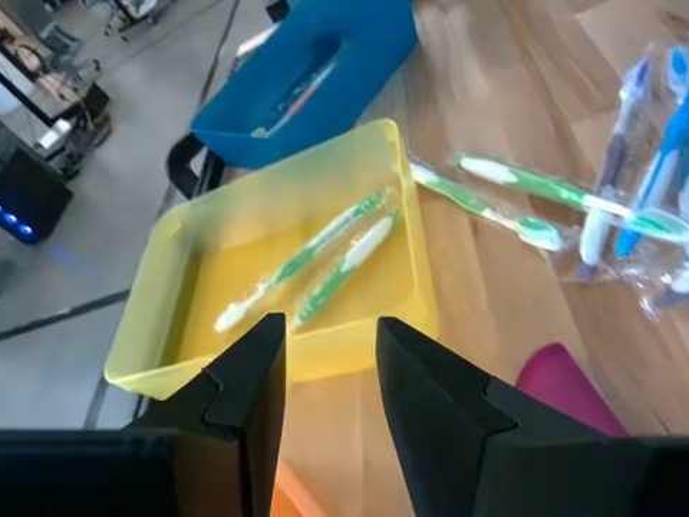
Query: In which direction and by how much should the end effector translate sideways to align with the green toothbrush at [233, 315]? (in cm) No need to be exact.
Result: 7 cm left.
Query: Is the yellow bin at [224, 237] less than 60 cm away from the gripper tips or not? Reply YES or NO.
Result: YES.
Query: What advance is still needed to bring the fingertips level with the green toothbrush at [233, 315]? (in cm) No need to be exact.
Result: 27 cm.
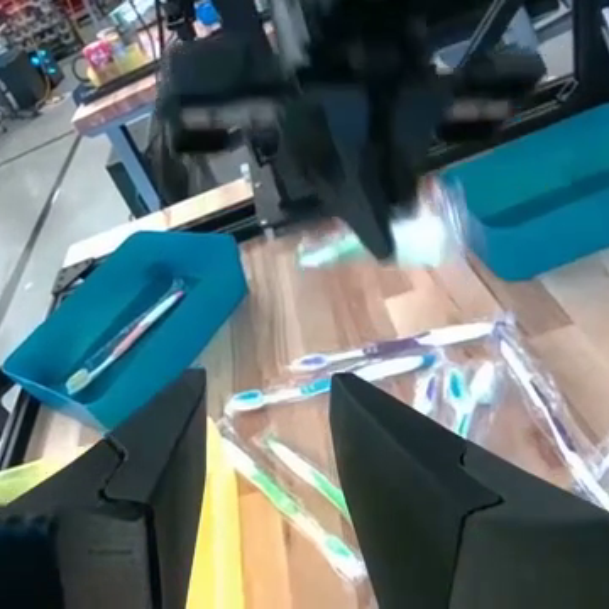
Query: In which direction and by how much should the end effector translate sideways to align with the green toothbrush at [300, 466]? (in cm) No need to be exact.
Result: 5 cm right.
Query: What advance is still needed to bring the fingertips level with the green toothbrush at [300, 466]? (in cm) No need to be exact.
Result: 29 cm.
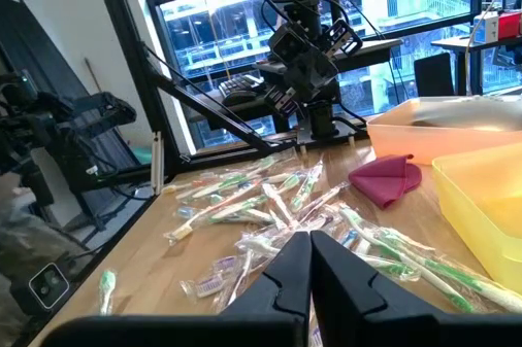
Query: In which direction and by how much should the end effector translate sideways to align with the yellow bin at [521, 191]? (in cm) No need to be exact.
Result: 28 cm right.
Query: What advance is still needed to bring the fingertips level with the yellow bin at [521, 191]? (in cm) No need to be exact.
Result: 28 cm.
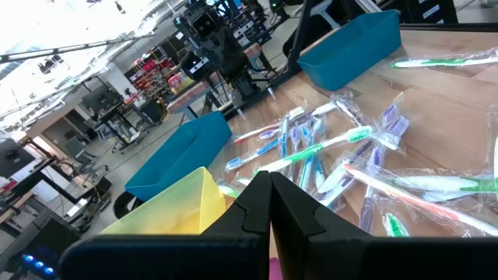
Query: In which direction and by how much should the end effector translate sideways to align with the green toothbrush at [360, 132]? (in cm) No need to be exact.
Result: 14 cm right.
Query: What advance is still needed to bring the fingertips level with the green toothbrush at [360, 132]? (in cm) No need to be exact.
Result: 22 cm.
